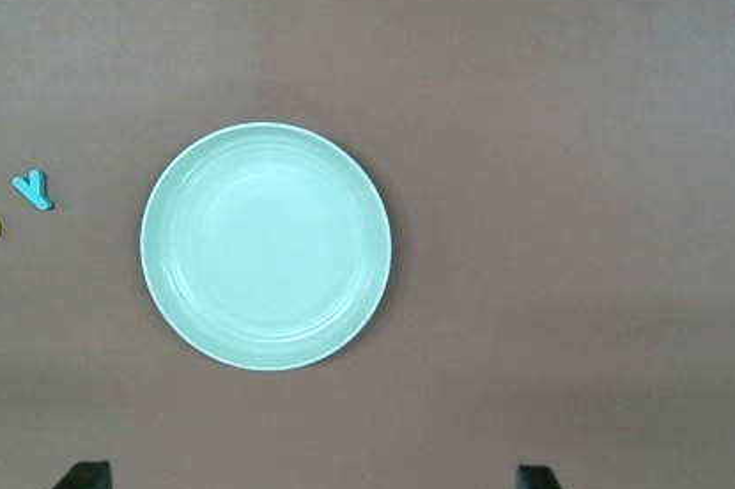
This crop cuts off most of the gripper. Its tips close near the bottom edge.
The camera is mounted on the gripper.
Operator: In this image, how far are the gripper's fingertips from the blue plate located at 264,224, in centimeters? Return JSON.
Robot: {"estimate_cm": 41.0}
